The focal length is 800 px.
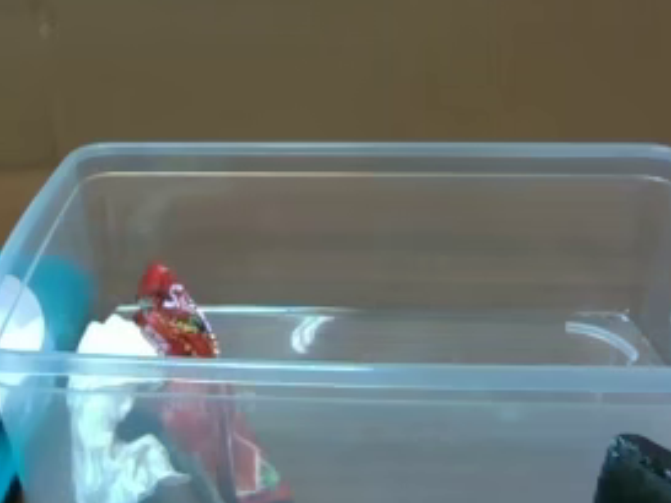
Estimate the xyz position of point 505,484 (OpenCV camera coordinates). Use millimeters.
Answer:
(57, 80, 295)

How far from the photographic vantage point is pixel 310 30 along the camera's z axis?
0.57m

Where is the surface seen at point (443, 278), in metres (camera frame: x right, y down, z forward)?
(0.056, 0.014, 0.447)

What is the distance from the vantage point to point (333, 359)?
421 millimetres

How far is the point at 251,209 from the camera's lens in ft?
1.38

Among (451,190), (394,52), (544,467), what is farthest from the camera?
(394,52)

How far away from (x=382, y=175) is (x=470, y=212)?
51mm

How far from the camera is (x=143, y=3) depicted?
1.804 feet

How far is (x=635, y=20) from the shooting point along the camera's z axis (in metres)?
0.58

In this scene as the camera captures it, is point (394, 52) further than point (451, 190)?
Yes

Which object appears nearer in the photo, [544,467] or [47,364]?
[47,364]

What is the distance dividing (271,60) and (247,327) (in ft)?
0.76

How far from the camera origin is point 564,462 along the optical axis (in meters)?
0.29

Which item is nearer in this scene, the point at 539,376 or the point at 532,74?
the point at 539,376

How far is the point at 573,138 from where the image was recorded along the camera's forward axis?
630mm

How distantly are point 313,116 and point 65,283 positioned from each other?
0.29 m

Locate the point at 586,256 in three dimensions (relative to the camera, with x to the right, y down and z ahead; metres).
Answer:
(0.129, 0.001, 0.444)

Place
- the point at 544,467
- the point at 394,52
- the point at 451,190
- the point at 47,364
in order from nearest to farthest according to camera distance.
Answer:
the point at 47,364 < the point at 544,467 < the point at 451,190 < the point at 394,52

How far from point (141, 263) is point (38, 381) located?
0.572 ft

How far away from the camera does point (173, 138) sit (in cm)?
60.8

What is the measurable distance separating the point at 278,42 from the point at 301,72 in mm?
28

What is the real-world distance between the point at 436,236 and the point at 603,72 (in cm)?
25.1

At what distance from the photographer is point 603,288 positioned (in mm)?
453
